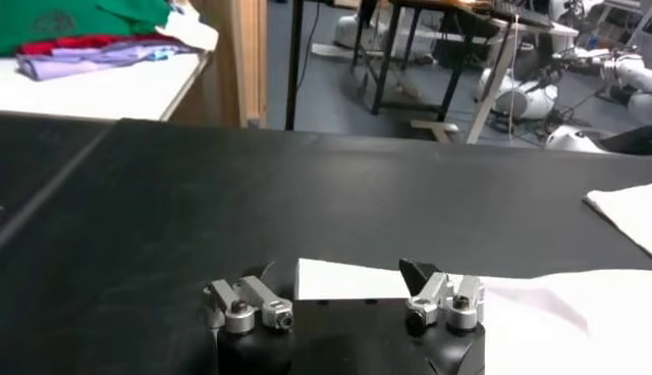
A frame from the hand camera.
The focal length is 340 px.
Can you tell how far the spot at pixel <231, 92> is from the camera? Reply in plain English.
Estimated at 0.869 m.
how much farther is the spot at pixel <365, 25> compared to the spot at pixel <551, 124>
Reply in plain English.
The spot at pixel <365, 25> is 0.843 m farther back.
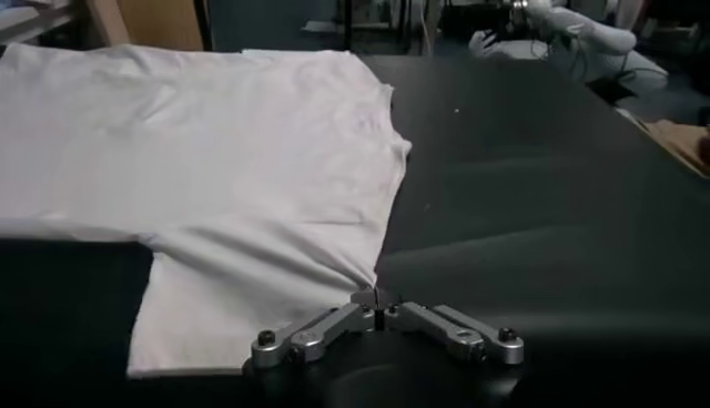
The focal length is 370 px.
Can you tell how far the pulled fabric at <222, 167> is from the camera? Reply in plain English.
Estimated at 0.396 m.
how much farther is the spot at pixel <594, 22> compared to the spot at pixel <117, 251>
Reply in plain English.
The spot at pixel <594, 22> is 1.042 m farther back.
